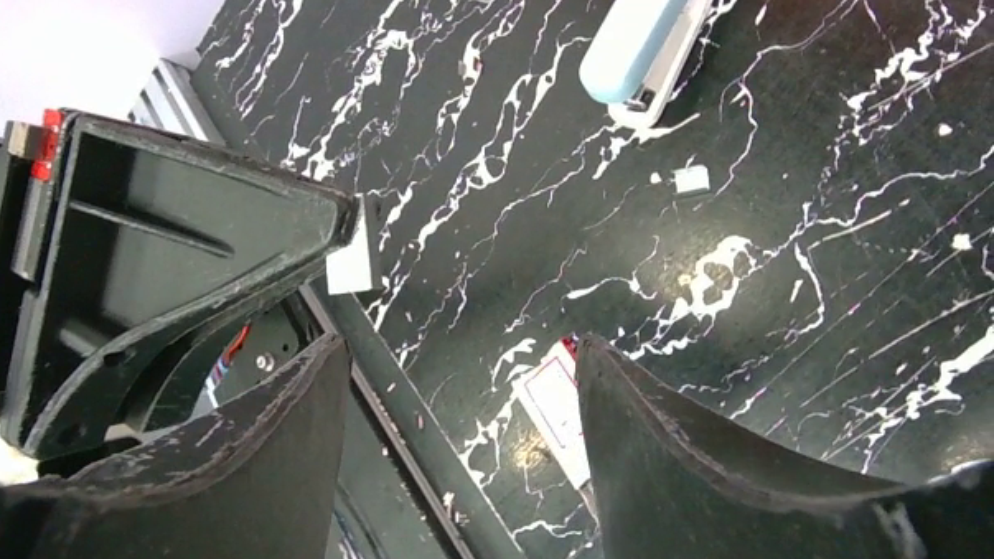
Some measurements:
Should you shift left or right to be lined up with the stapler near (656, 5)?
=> Right, no doubt.
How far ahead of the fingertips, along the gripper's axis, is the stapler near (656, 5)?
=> Roughly 0.212 m ahead of the tips.
